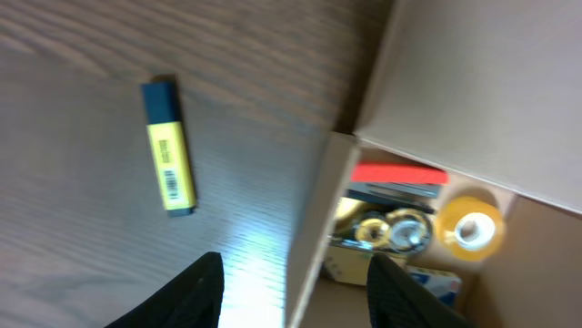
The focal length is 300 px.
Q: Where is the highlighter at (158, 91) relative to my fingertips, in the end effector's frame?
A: left: 10.8 cm; up: 2.1 cm; forward: 16.8 cm
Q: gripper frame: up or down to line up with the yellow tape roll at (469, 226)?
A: down
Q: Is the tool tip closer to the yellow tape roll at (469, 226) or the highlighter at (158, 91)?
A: highlighter
